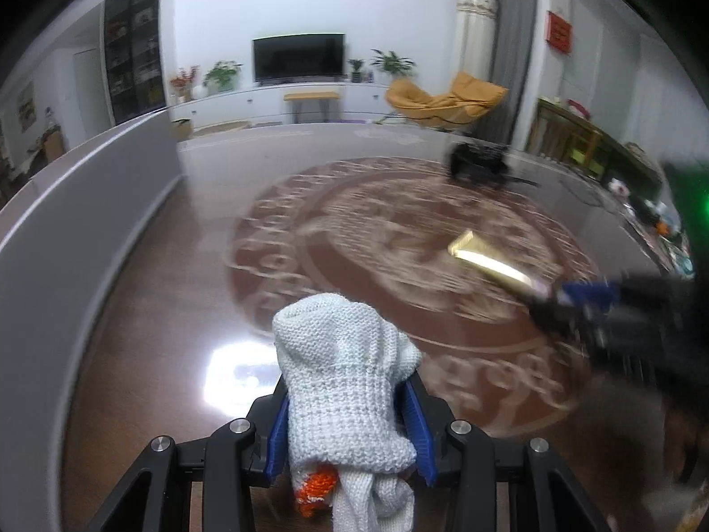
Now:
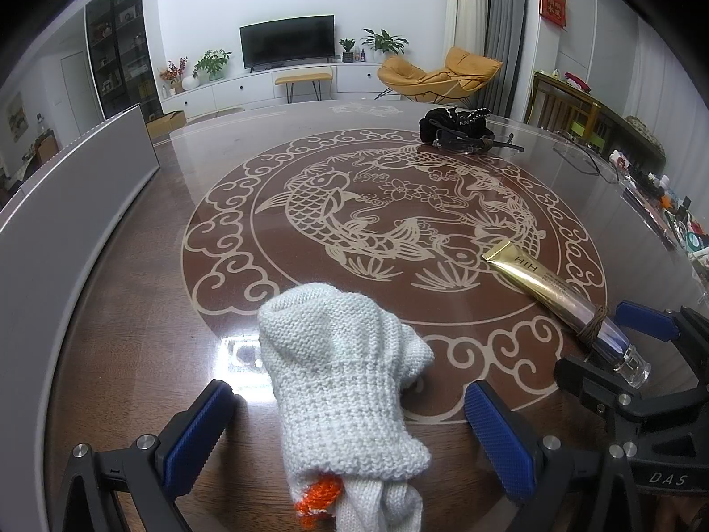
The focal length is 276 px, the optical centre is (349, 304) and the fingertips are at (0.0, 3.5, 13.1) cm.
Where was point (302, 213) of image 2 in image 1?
[348, 240]
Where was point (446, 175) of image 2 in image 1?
[472, 210]
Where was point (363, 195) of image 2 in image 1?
[402, 225]
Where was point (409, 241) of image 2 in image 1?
[448, 273]
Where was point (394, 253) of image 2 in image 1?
[436, 284]
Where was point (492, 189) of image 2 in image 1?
[513, 224]
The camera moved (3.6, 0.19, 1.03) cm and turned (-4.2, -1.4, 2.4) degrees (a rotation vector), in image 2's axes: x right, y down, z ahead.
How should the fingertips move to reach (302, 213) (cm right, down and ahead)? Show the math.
Match in image 1: (348, 240)
Lens distortion: small
With the camera's turn undone = (348, 240) rotated by (4.2, 1.4, -2.4) degrees = (352, 218)
Shift in x = 352 - 302 = 50 px
Pixels from centre = 352 - 349 = 3 px
Depth = (focal length · move right - pixels from centre · move ahead) / shift = (276 · 3.6 - 3 · 1.03) / 50 = (993.6 - 3.09) / 50 = 990.51 / 50 = 19.8 cm
Right of the camera ≈ -3.5 cm
Down from the camera ≈ -6.9 cm
Offset = (right, down, depth) - fingertips = (-3.5, -6.9, 19.8) - (0.0, 3.5, 13.1) = (-3.5, -10.4, 6.7) cm
Between the fingers? no
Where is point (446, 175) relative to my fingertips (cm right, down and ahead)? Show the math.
Match in image 1: (472, 210)
Lens distortion: too large to triangulate
Depth ≈ 23.0 cm
Right of the camera ≈ 9.2 cm
Down from the camera ≈ -12.3 cm
Offset = (right, down, depth) - fingertips = (9.2, -12.3, 23.0) - (0.0, 3.5, 13.1) = (9.2, -15.8, 9.9) cm
Between the fingers? no
